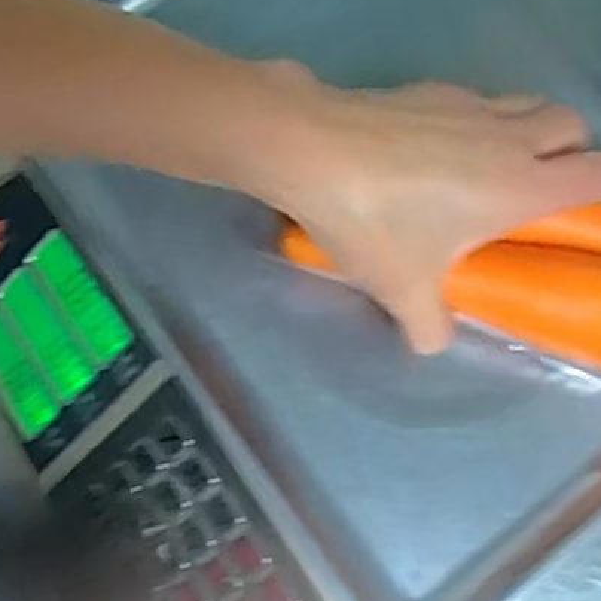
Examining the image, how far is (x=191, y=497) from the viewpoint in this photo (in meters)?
0.415

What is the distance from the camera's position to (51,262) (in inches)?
17.67

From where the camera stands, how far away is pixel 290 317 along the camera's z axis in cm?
40.1

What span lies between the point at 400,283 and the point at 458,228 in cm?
3.0

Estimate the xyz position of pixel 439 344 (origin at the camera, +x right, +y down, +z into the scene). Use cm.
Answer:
(5.4, 1.7, 34.7)

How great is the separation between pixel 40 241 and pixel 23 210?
0.020 m

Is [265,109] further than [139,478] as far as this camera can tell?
No

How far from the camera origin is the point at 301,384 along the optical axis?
0.395 m

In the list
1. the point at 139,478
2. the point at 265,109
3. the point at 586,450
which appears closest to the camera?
the point at 265,109

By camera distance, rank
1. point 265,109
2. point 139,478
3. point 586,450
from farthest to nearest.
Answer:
point 139,478 → point 586,450 → point 265,109

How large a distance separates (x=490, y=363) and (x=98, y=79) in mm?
204

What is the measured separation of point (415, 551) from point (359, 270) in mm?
128

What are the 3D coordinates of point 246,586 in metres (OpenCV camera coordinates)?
(-0.024, 0.127, 0.407)

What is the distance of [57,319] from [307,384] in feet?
0.470

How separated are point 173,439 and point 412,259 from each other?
0.158 metres

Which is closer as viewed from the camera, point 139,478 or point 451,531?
point 451,531

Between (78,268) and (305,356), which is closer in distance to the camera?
(305,356)

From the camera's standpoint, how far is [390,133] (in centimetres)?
31.5

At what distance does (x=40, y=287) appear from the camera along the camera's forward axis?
0.454 m

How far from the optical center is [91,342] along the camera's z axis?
44.6 centimetres

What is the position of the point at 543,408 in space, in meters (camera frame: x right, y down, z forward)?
(0.103, 0.045, 0.378)

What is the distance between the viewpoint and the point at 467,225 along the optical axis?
1.066 ft

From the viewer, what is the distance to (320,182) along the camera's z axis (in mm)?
309
